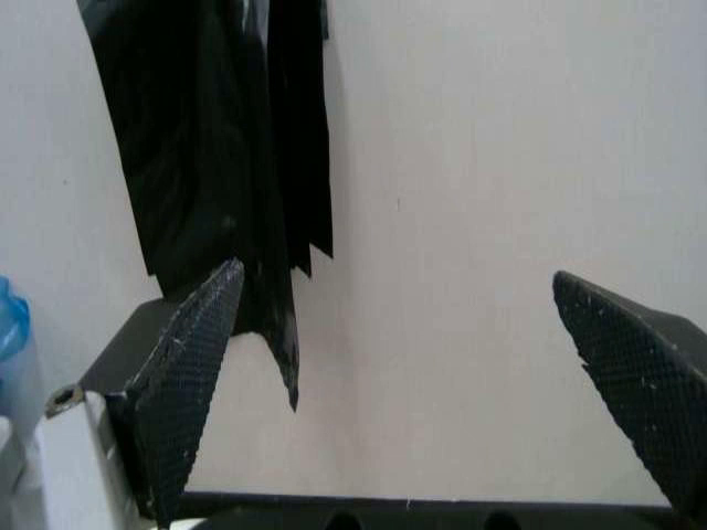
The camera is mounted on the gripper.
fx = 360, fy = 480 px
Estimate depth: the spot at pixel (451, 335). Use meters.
0.519 meters.
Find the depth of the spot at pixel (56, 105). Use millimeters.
504 millimeters.
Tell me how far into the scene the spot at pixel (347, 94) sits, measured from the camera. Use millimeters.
451 millimeters.
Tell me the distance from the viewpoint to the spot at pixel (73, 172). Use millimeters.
530 millimeters.
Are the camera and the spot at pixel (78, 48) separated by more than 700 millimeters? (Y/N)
N.
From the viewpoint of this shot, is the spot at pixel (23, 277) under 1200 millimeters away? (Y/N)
Y.
